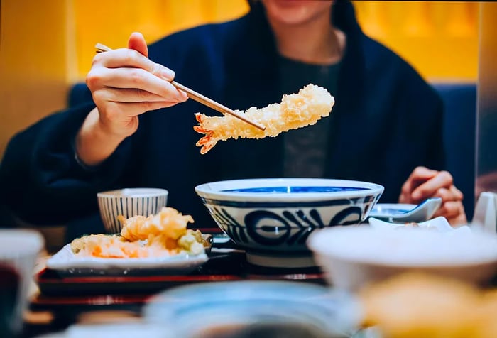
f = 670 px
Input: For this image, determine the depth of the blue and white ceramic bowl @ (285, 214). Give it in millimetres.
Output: 556
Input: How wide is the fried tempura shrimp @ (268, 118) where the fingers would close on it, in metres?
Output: 0.034
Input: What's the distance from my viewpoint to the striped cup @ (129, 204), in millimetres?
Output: 740
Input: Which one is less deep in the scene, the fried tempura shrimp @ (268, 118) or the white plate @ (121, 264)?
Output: white plate
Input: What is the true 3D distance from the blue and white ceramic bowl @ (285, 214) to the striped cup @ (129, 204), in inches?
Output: 9.7
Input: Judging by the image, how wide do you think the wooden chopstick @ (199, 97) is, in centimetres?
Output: 0.8
